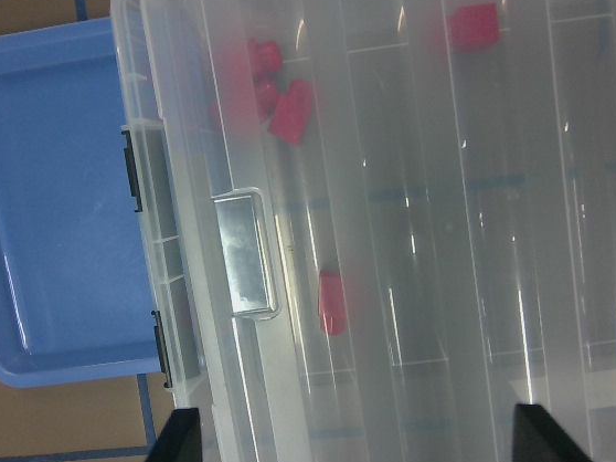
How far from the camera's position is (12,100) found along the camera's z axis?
19.17 inches

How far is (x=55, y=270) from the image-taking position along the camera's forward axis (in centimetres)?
50.5

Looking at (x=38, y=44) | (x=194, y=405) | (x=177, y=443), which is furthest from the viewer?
(x=38, y=44)

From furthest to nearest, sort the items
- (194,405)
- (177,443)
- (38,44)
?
(38,44)
(194,405)
(177,443)

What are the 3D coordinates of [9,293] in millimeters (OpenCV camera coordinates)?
(-295, 62, 508)

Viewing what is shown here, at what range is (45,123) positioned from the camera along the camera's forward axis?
488mm

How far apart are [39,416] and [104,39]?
1.247ft

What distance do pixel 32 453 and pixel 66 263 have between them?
0.689 ft

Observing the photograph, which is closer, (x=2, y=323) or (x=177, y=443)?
(x=177, y=443)

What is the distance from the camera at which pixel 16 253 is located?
0.51 m

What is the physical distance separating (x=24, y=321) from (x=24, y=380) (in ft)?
0.19

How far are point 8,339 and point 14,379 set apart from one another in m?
0.04

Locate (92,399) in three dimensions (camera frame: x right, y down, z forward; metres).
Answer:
(-0.219, 0.171, 0.522)

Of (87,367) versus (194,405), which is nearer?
(194,405)

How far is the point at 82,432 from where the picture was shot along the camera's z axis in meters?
0.53

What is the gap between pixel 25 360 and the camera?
20.07 inches

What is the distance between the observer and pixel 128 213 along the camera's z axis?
0.49 metres

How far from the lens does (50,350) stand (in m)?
0.52

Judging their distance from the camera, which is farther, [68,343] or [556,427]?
[68,343]

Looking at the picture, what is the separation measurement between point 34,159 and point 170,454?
17.87 inches

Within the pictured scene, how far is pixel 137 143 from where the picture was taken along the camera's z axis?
297mm

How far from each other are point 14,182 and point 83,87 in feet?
0.38

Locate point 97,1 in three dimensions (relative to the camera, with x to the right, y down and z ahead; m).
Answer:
(-0.193, -0.210, 0.472)
